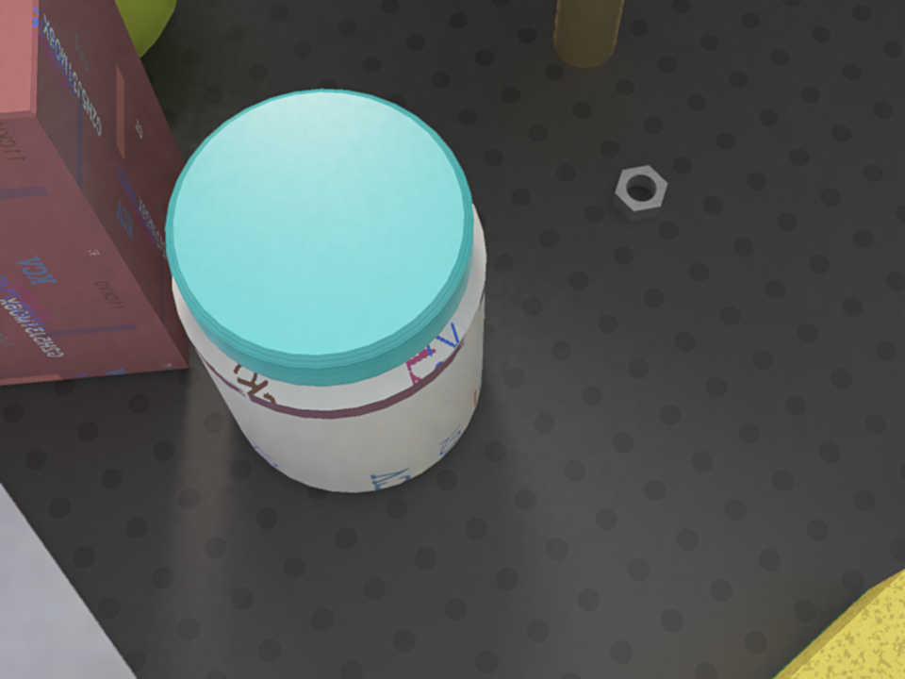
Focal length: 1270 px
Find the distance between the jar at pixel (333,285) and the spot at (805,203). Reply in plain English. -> As the crow flies, the jar at pixel (333,285) to the spot at (805,203) is 0.166 meters.
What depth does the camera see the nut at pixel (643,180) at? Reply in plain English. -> Looking through the camera, the nut at pixel (643,180) is about 0.354 meters away.
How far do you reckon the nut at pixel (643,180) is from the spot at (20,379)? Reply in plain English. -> A straight line from the nut at pixel (643,180) to the spot at (20,379) would be 0.176 meters long.
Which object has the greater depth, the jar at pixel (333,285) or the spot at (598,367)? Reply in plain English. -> When the jar at pixel (333,285) and the spot at (598,367) are compared by camera distance, the farther is the spot at (598,367).
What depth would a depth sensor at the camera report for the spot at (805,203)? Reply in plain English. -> The distance between the lens and the spot at (805,203) is 0.354 meters.
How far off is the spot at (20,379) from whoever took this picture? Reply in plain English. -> The photo places the spot at (20,379) at a depth of 0.332 meters.
